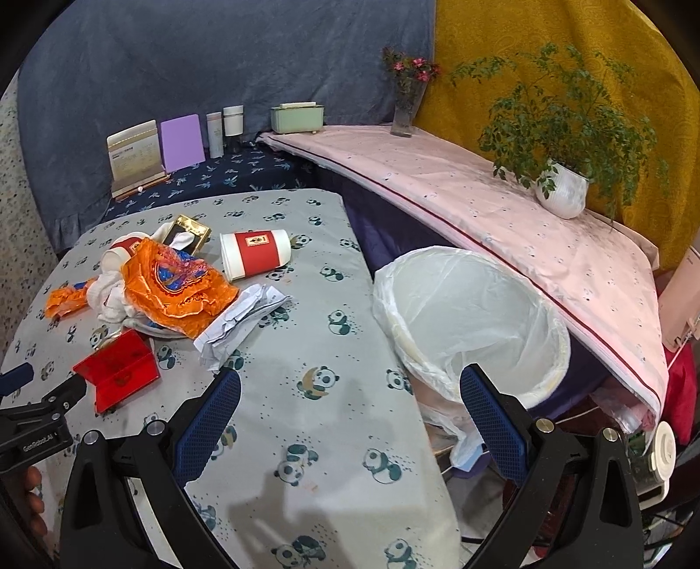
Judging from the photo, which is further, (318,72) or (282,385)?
(318,72)

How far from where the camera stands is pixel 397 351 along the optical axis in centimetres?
25.5

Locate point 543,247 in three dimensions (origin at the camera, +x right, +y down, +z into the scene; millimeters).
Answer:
(351, -85, 403)

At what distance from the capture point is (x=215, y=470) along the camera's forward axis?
160mm

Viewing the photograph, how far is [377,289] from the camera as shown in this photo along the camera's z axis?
30.1cm

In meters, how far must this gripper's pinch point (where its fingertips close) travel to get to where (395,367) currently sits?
0.130

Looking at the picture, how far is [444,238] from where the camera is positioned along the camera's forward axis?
44.6cm

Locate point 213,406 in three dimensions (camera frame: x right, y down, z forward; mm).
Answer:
(-49, 40, 81)

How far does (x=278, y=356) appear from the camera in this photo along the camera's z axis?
0.809 feet

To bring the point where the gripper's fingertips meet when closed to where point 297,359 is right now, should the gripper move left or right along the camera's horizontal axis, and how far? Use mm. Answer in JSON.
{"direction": "left", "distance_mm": 52}

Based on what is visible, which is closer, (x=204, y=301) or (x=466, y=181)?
(x=204, y=301)

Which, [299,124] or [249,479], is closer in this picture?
[249,479]

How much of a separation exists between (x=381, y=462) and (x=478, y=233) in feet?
1.185

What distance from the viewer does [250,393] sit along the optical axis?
21.6 centimetres

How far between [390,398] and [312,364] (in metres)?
0.077

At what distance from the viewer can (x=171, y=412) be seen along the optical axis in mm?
188

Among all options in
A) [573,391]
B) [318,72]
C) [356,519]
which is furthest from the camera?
[318,72]

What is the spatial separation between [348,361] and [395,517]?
0.146 metres

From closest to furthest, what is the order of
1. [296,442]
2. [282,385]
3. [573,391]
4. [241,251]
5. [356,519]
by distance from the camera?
1. [356,519]
2. [296,442]
3. [282,385]
4. [241,251]
5. [573,391]

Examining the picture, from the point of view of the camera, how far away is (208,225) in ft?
1.382

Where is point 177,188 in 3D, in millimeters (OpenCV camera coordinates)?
(-519, -314, 642)

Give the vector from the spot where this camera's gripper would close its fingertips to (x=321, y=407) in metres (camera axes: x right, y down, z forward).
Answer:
(-0.027, 0.058, 0.083)

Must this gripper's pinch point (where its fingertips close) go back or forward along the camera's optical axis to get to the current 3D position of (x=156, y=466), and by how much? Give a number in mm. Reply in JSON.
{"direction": "back", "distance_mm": 83}

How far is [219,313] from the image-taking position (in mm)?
261

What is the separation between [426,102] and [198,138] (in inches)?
39.43

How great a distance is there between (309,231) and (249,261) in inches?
5.22

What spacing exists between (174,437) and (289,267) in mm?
298
